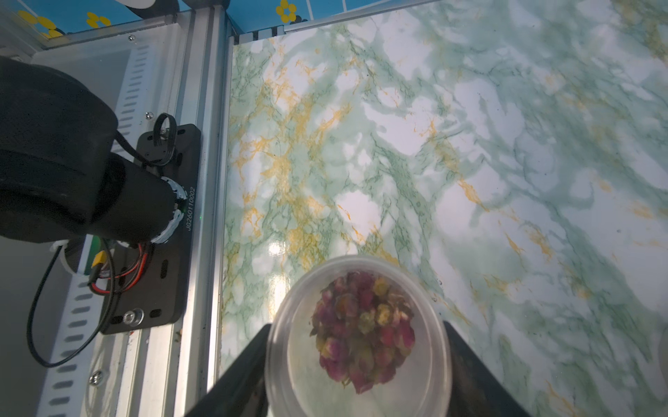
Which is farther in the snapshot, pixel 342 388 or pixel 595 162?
pixel 595 162

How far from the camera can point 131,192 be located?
18.0 cm

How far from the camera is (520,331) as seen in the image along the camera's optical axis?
0.18 metres

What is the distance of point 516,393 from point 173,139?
0.38 metres

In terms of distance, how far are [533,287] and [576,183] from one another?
10.6 centimetres

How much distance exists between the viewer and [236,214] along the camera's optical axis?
0.778ft

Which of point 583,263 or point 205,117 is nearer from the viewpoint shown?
point 583,263

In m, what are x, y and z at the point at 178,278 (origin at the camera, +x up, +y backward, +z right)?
(-0.062, -0.208, -0.151)

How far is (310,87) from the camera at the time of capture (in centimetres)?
28.8

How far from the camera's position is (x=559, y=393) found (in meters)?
0.17

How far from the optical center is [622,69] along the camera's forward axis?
257mm

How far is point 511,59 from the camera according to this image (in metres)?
0.27

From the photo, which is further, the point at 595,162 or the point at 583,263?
the point at 595,162

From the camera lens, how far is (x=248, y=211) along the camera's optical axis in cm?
23.7

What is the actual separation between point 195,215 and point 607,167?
1.323 ft

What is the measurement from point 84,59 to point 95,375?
1.347 feet

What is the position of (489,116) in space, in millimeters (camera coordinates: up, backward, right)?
(88, -251, 153)

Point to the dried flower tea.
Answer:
[361,332]
